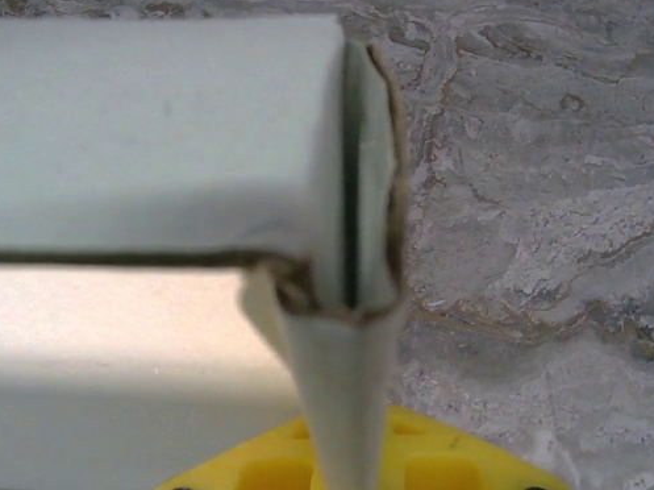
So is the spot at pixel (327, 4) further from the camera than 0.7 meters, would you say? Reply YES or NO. NO.
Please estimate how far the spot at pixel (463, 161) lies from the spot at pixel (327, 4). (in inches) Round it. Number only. 5
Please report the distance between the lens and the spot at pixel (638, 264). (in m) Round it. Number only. 0.28
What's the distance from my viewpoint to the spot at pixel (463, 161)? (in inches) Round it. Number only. 11
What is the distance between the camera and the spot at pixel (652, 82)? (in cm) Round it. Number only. 30
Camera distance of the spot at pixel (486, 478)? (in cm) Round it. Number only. 6
